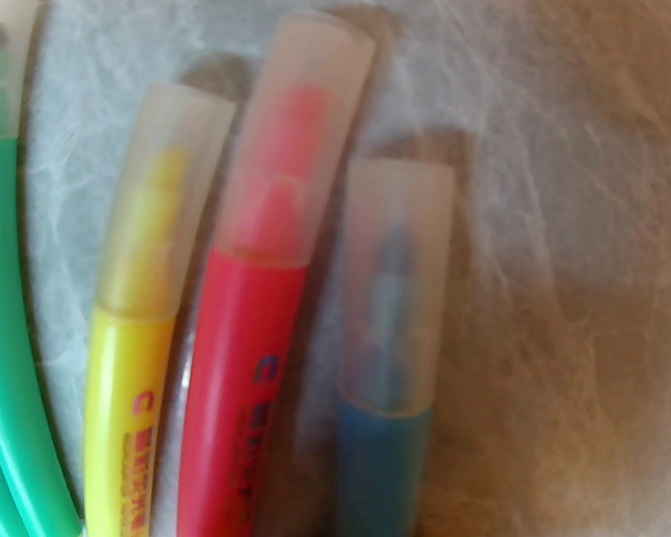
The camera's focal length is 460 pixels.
In this picture, how far from the camera is the spot at 392,471?
Options: 0.070 meters | 0.333 meters | 0.153 meters
Answer: 0.070 meters
Is the spot at 451,533 more than 0.04 meters from where the picture was taken?
Options: Yes | No
Answer: Yes
If you measured straight from the spot at 16,304 to the spot at 297,423 with a ruler, what would you get?
Options: 0.063 meters | 0.094 meters | 0.141 meters
Answer: 0.063 meters
What's the camera depth reading for the spot at 16,304?
Options: 0.076 meters | 0.152 meters | 0.038 meters | 0.303 meters
Answer: 0.076 meters
distance camera the spot at 639,330
Options: 0.050 meters | 0.035 meters | 0.072 meters
Answer: 0.072 meters
Can you measure the spot at 451,533 to the spot at 639,330?
Options: 0.112 meters | 0.056 meters
Answer: 0.056 meters
Estimate depth: the spot at 297,423.
Options: 0.020 meters | 0.010 meters | 0.040 meters | 0.080 meters
Answer: 0.080 meters
